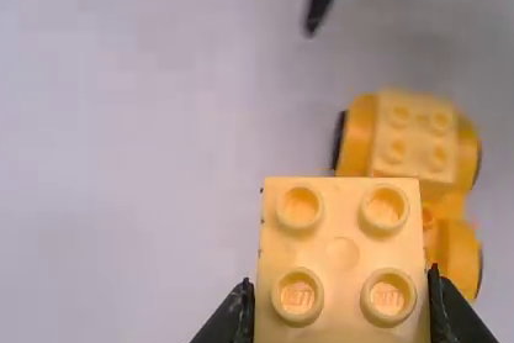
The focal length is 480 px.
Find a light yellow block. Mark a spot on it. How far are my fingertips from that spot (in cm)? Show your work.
Where the fingertips would meet: pixel (327, 310), depth: about 9.5 cm
Light yellow block: pixel (414, 146), depth: about 18.3 cm
Forward = object depth - fingertip depth = 18.3 - 9.5 = 8.8 cm
Right of the fingertips: about 3.4 cm
Down from the fingertips: about -3.0 cm
Distance = sqrt(forward^2 + right^2 + down^2) = sqrt(8.8^2 + 3.4^2 + (-3.0)^2) = 9.9 cm
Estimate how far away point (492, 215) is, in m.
0.216
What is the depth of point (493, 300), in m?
0.197
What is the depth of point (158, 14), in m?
0.256
